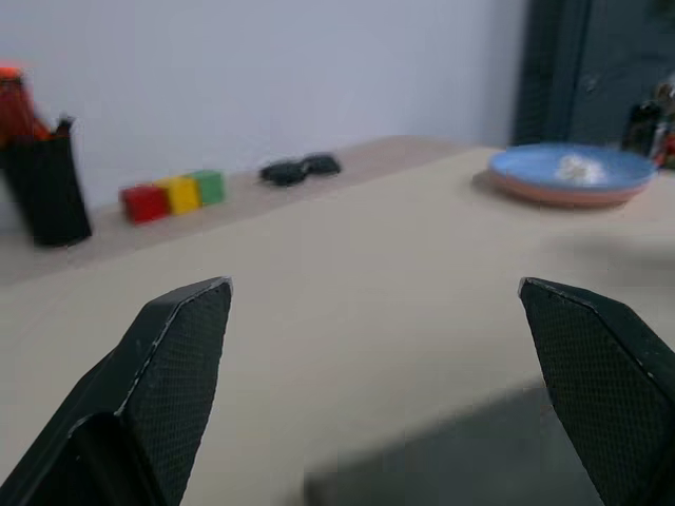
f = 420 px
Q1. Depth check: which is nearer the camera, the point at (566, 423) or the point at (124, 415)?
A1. The point at (124, 415)

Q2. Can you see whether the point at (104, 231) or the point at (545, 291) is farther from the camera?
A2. The point at (104, 231)

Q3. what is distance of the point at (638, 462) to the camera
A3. 62 millimeters

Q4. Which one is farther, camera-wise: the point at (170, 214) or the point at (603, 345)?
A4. The point at (170, 214)

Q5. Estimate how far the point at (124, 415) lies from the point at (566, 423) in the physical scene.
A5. 80 millimeters

